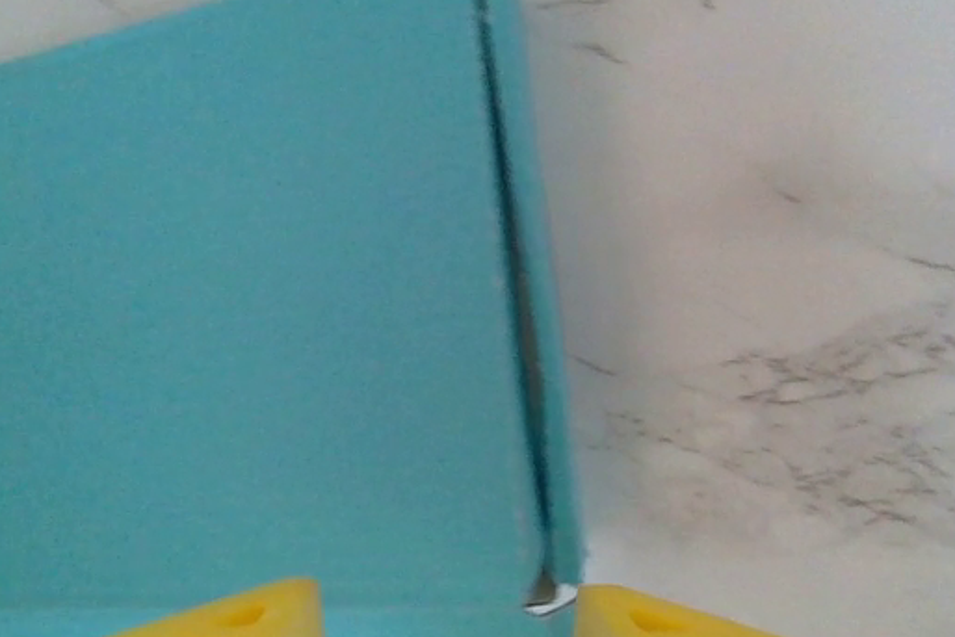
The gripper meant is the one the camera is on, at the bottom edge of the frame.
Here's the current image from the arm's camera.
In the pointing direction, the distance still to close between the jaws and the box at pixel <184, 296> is 82 mm.
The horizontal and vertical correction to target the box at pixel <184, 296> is 59 mm to the left and 12 mm up.
